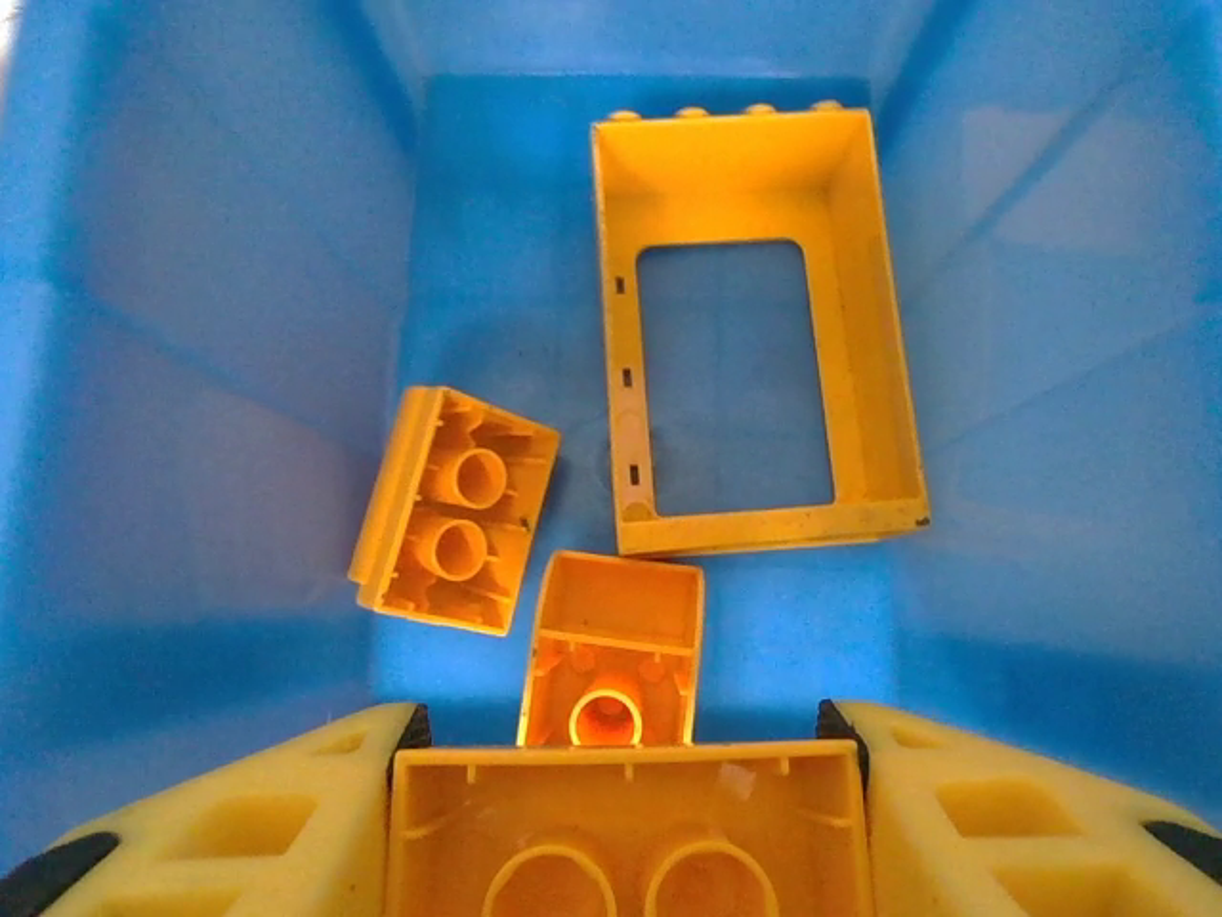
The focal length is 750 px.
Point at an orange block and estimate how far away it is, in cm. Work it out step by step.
Pixel: (613, 669)
Edge pixels: (533, 646), (698, 665)
Size in the image = sqrt((698 - 533)^2 + (665 - 646)^2) = 166 px
True size: about 3.1 cm
Depth = focal length * true size / size in the image = 750 * 3.1 / 166 = 14.0 cm
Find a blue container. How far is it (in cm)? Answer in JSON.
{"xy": [287, 211], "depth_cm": 13.6}
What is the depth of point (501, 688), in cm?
17.7
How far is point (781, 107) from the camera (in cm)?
20.3
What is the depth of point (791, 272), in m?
0.194
